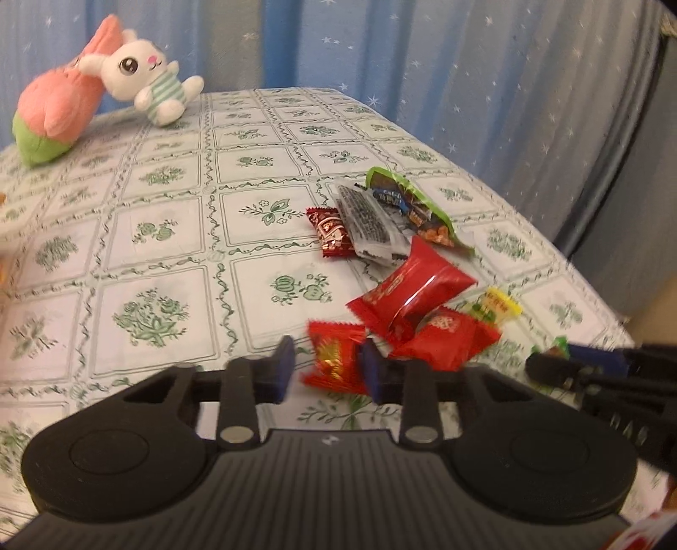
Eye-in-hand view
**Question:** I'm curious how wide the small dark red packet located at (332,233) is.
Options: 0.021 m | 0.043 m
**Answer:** 0.021 m

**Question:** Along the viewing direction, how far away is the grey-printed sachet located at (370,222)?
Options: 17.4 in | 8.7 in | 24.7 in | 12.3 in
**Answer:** 8.7 in

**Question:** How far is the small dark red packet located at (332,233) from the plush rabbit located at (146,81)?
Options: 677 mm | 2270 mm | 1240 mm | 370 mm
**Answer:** 370 mm

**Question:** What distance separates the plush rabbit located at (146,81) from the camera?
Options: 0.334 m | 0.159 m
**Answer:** 0.334 m

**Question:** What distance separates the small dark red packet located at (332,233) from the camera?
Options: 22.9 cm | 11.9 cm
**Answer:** 22.9 cm

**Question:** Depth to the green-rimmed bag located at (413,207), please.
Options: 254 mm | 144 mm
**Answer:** 254 mm

